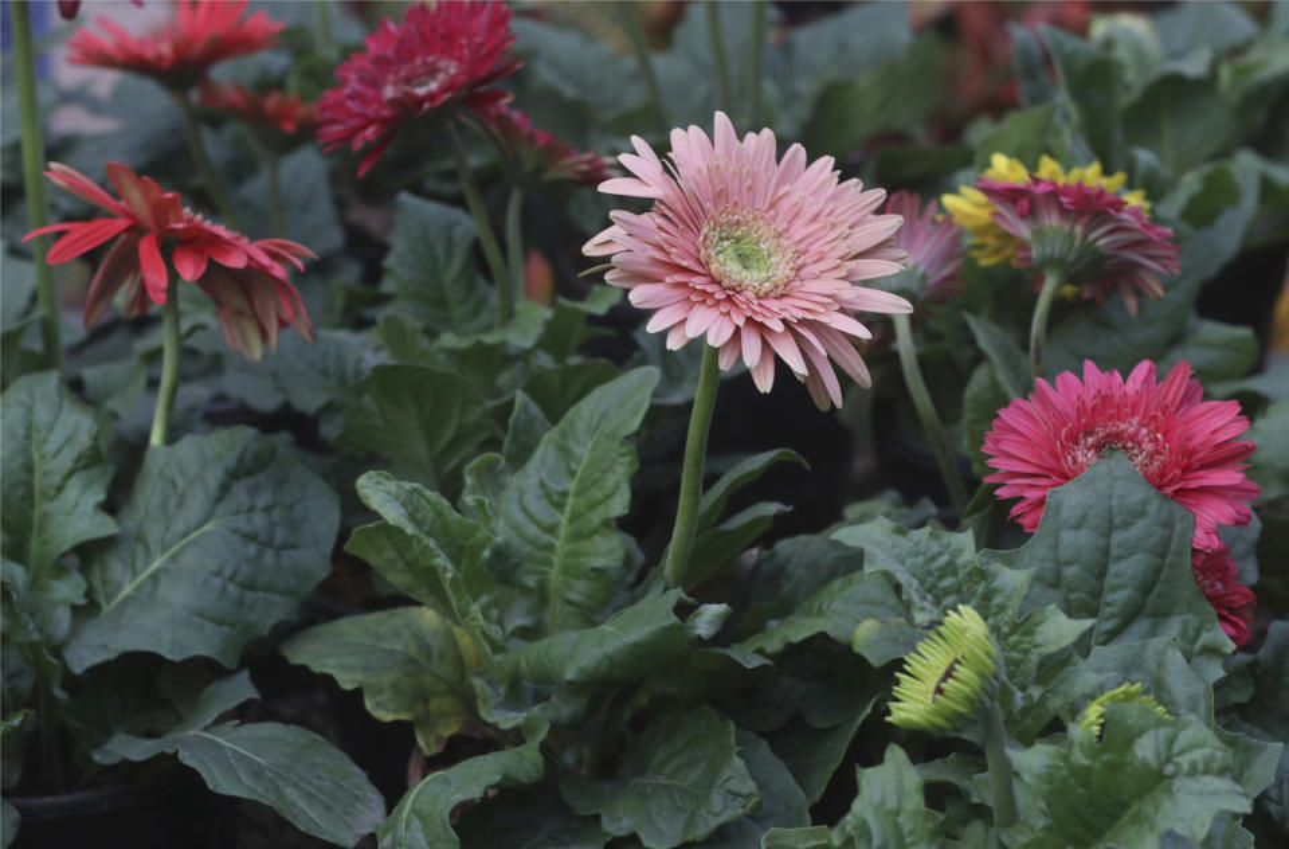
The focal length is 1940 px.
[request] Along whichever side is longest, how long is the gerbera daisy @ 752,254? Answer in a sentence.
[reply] The span of the gerbera daisy @ 752,254 along its longest direction is 0.095 meters.
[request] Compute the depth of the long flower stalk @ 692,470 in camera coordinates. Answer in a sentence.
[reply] In camera coordinates, the long flower stalk @ 692,470 has a depth of 0.597 meters.
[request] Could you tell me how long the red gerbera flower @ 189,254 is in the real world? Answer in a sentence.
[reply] In the real world, the longest dimension of the red gerbera flower @ 189,254 is about 0.099 meters.
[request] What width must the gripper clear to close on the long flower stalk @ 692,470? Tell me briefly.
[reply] The long flower stalk @ 692,470 measures 0.007 meters across.
